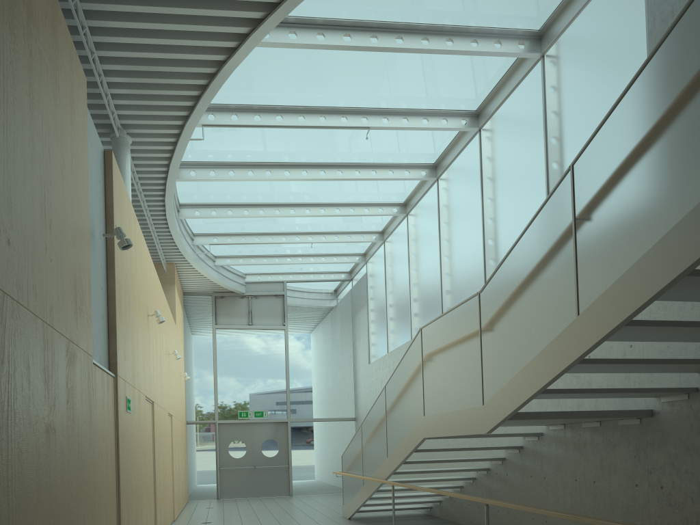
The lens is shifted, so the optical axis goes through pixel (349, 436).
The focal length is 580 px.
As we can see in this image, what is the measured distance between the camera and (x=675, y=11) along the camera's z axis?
4847mm

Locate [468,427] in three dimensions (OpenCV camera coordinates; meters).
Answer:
(1.09, -0.08, 5.36)

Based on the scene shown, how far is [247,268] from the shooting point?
51.4ft

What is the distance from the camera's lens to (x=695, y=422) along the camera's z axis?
15.6 ft

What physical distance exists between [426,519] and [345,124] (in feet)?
20.9

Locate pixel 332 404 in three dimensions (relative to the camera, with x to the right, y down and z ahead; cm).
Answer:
(-50, -92, 1664)

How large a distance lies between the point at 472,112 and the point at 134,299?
18.4ft

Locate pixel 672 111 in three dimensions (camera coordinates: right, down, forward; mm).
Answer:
(1617, -1629, 2908)

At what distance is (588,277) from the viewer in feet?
11.8

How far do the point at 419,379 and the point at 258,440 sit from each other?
10110 mm

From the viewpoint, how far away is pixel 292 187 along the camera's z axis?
10.5 meters

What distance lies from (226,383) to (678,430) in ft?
41.9

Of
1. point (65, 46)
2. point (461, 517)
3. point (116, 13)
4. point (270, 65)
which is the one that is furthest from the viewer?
point (461, 517)

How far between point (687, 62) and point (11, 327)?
342 cm

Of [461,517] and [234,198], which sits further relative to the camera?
[234,198]

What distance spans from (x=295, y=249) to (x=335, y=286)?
103 inches

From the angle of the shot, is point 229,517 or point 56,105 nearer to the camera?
point 56,105

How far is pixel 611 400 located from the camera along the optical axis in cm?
577

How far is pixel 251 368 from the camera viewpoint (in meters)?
16.2

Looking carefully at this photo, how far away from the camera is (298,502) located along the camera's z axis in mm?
14429

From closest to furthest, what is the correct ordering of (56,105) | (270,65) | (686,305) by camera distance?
1. (56,105)
2. (686,305)
3. (270,65)

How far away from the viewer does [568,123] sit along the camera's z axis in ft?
21.0

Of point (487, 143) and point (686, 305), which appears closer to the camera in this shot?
point (686, 305)
